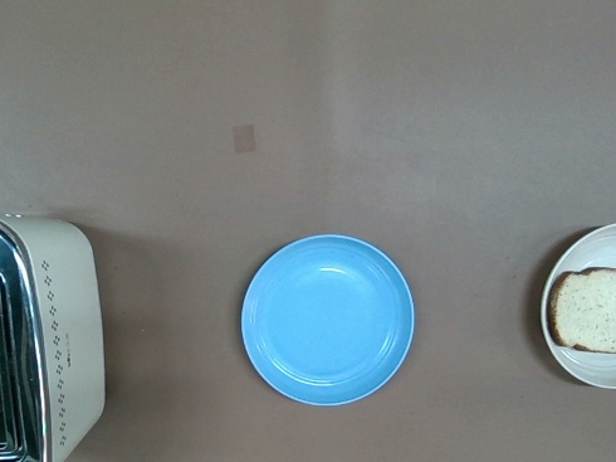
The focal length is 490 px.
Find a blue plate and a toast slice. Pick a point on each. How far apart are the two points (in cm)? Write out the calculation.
Blue plate: at (327, 309), depth: about 57.1 cm
Toast slice: at (604, 309), depth: about 57.0 cm
Gap across the image: about 32.7 cm
Depth gap = 57.1 - 57.0 = 0.1 cm
Straight-line distance = sqrt(gap across the image^2 + depth gap^2) = sqrt(32.7^2 + 0.1^2) = 32.7 cm
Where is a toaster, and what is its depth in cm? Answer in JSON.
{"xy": [3, 283], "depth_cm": 38.6}
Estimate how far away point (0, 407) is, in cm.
43.7
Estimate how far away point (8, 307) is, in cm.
39.0
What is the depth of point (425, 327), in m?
0.585
